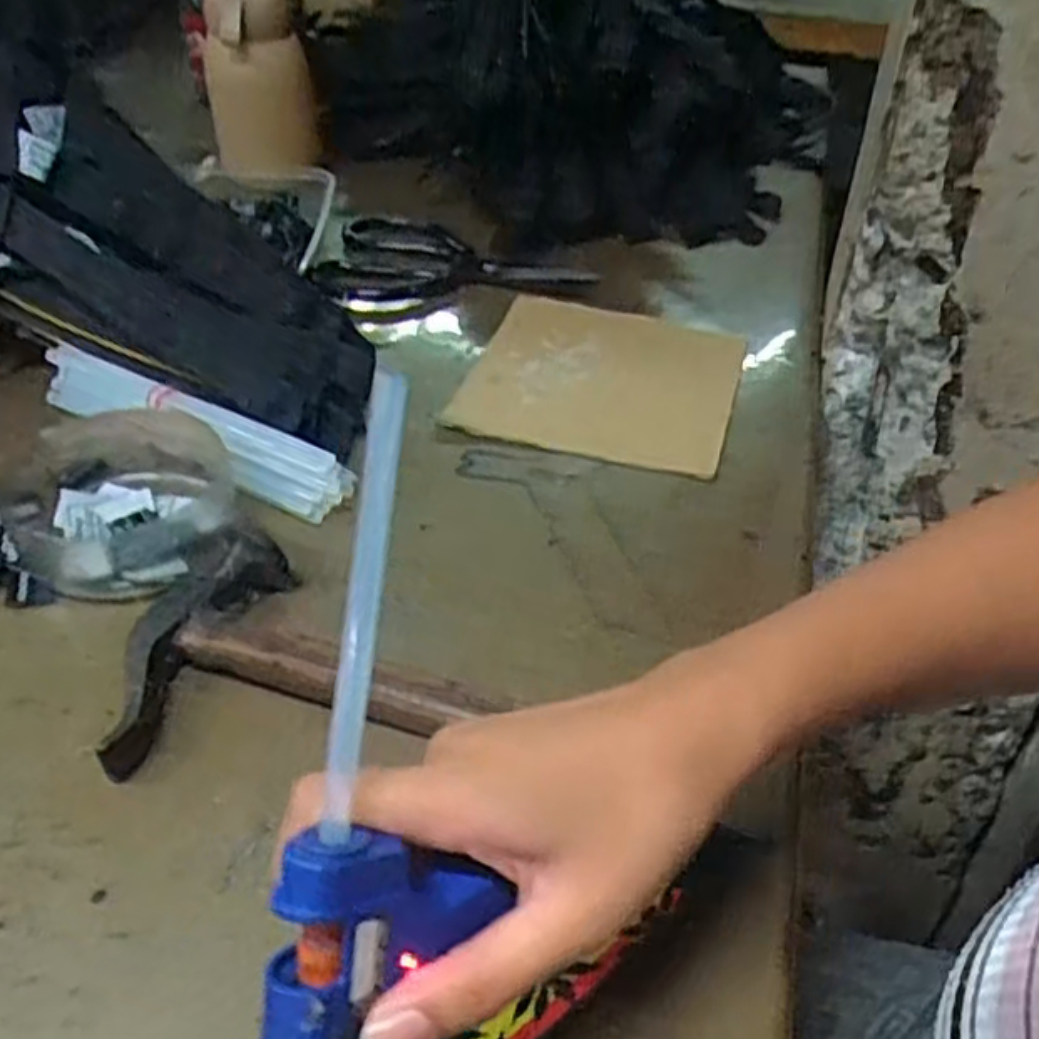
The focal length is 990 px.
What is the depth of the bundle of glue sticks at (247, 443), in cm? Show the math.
Endpoints: (45, 357), (352, 494)
Actual size ≈ 17.4 cm
Apparent size = √((352 − 45)² + (494 − 357)²) = 336 px
Distance = focal length × actual size ÷ apparent size = 990 × 17.4 ÷ 336 = 51.3 cm
